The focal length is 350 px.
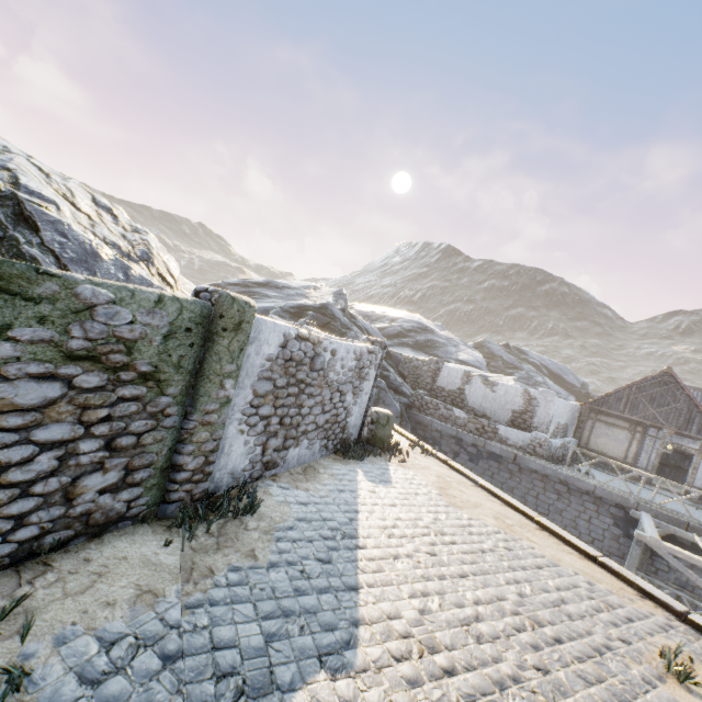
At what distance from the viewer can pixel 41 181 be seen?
391 inches

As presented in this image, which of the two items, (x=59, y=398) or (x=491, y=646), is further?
(x=491, y=646)

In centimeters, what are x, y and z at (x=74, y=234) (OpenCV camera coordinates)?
(-437, -184, 554)

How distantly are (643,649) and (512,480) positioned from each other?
474 inches

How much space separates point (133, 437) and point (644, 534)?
14.3m

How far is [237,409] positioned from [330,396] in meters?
2.98

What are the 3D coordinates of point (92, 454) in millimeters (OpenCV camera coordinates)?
(-2845, 1141, 3865)

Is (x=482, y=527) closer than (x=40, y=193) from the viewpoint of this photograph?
Yes

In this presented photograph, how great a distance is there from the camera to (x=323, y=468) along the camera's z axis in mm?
8086

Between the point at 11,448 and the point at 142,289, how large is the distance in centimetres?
189

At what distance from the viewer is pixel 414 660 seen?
3717 millimetres

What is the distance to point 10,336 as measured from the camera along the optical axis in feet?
9.86

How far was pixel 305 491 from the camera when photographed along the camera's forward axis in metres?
6.75

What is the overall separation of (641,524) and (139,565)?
1626 cm

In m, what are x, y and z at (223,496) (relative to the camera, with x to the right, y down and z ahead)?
(-2.07, 2.36, 5.69)

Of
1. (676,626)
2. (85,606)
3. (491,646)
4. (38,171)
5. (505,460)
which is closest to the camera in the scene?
(85,606)

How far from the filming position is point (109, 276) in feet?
18.5

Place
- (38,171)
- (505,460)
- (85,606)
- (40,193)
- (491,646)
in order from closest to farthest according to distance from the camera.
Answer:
(85,606) < (491,646) < (40,193) < (38,171) < (505,460)

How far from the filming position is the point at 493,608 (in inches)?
194

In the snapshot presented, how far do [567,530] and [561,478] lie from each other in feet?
6.73

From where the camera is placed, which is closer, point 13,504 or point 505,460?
point 13,504

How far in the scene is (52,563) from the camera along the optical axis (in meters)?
3.65

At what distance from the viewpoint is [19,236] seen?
498 centimetres
